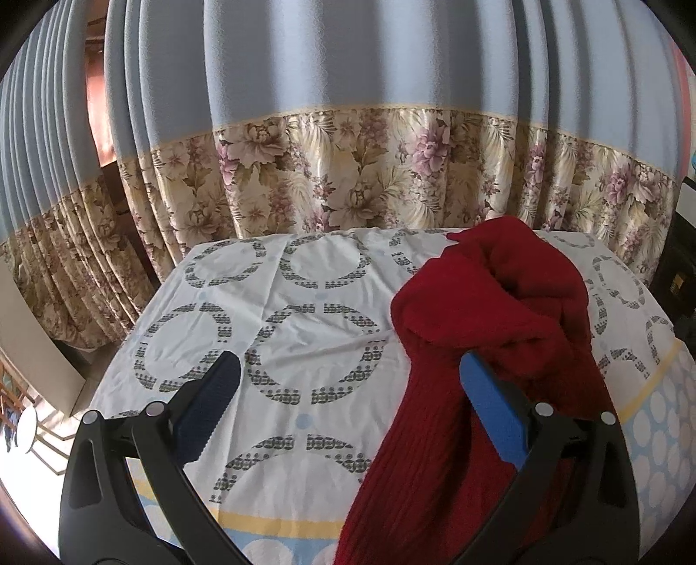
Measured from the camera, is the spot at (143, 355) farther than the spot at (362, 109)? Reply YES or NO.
NO.

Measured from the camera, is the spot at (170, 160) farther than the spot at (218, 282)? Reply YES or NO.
YES.

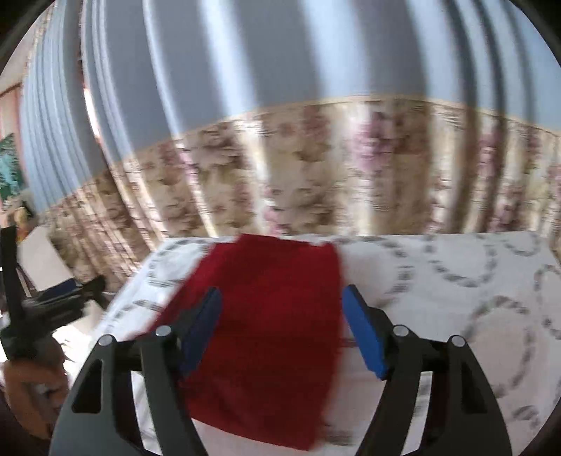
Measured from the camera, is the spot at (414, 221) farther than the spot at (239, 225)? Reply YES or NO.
NO.

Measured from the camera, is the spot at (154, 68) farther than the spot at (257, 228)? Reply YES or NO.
NO.

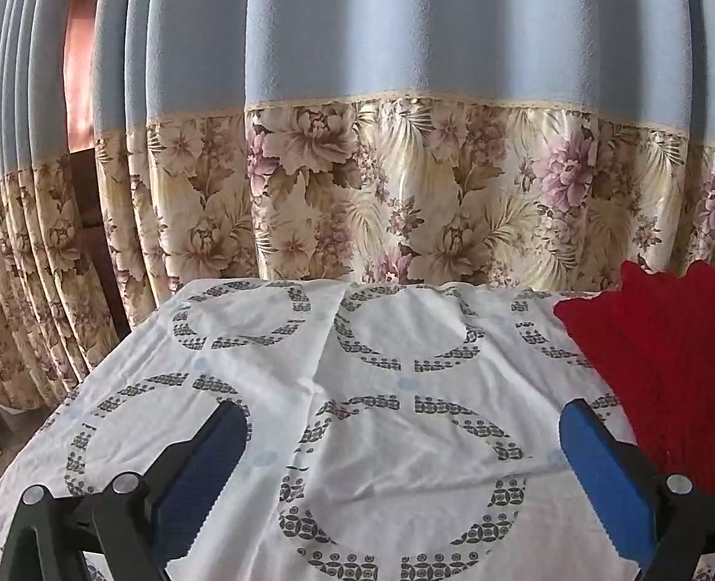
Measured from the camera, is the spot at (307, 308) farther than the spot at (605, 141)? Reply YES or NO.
NO.

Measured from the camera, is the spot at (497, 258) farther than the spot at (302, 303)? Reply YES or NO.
YES.

